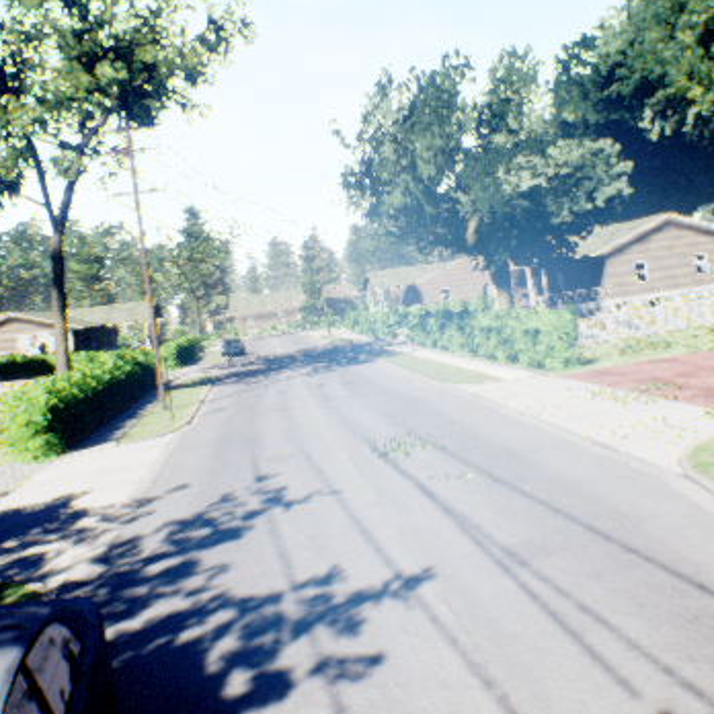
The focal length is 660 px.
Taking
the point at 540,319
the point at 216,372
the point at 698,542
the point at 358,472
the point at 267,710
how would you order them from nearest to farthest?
1. the point at 267,710
2. the point at 698,542
3. the point at 358,472
4. the point at 540,319
5. the point at 216,372

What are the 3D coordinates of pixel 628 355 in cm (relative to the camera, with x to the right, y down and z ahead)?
(1035, -11, 2460)

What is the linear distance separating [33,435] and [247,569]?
14.4 meters

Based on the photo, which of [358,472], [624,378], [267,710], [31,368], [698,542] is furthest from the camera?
[31,368]

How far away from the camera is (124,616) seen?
8.67 m

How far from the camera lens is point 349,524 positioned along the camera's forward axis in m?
10.7

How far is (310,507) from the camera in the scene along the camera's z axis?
1182 centimetres

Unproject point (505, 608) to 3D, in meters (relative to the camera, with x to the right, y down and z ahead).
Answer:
(1.61, 2.65, 7.31)

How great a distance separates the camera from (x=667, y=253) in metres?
46.7

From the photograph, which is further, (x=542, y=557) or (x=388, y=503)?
(x=388, y=503)

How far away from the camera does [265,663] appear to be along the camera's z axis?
702cm

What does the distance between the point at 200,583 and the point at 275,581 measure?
1.10 meters

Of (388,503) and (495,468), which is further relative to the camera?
(495,468)

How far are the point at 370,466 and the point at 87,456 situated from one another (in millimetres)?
10018

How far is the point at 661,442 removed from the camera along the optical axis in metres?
12.4

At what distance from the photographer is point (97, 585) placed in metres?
9.77

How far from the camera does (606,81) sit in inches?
2153

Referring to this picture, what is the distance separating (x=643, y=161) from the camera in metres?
71.8

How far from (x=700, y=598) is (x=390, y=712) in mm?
3412

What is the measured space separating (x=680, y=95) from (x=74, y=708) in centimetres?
5998

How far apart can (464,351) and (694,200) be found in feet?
174

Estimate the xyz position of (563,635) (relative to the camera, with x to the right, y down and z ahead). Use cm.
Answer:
(202, 266, 662)

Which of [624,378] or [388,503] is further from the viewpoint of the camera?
[624,378]
